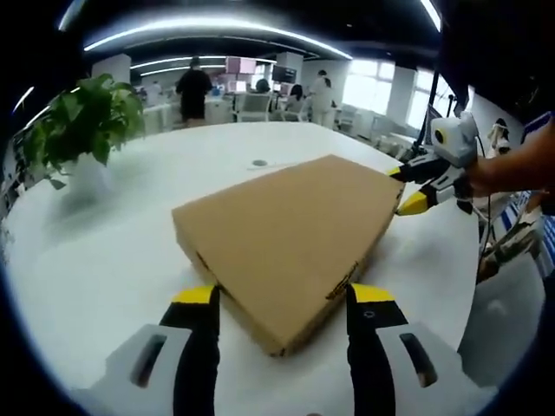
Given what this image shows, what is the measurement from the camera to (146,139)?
642mm

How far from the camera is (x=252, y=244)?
122 millimetres

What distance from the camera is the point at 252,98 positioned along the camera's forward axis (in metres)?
2.226

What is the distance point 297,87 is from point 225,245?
137.08 inches

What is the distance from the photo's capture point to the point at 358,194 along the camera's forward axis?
0.197 metres

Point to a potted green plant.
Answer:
(82, 121)

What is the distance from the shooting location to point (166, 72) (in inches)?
143.00

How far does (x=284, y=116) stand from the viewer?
2.984 meters

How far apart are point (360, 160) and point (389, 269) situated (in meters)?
0.494

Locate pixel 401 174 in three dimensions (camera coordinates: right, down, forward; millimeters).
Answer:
(202, -54, 263)

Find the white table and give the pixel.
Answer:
(95, 260)

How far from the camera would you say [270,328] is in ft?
0.259

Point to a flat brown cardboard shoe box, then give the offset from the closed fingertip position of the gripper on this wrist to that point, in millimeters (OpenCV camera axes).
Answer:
(286, 225), offset (5, -36, 17)

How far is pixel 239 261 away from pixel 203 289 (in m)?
0.031

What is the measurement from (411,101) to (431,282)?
493.4 cm

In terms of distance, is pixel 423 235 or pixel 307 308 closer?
pixel 307 308

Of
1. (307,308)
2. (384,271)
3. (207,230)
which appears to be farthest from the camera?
(384,271)

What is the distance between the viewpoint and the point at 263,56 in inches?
190.28

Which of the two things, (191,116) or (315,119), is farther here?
(315,119)

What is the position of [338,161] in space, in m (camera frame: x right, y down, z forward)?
(0.088, -0.072, 0.279)
